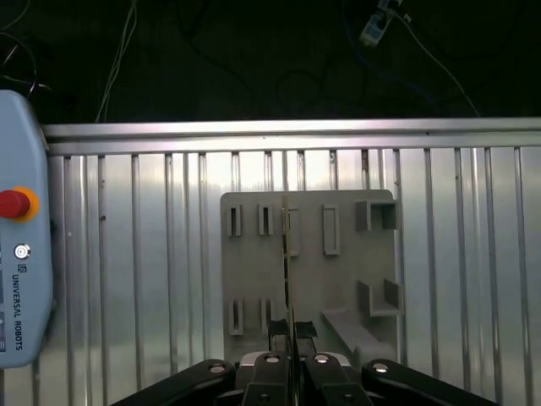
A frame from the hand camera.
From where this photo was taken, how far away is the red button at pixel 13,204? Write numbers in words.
Three hundred thirty-two millimetres.
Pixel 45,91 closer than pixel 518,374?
No.
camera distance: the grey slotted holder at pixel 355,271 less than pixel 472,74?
Yes.
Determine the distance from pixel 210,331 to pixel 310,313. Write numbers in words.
One hundred twenty-two millimetres.
